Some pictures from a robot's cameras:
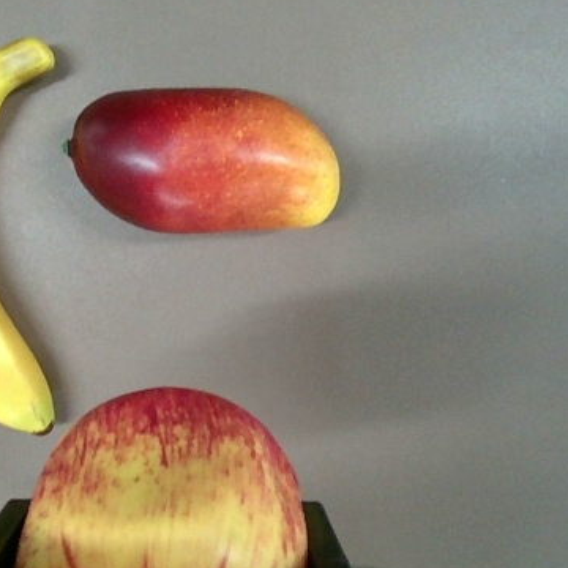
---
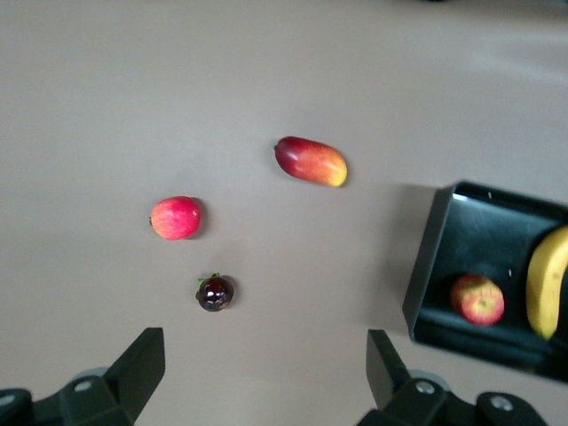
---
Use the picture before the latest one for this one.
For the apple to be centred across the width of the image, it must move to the right.
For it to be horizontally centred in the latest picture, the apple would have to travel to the left.
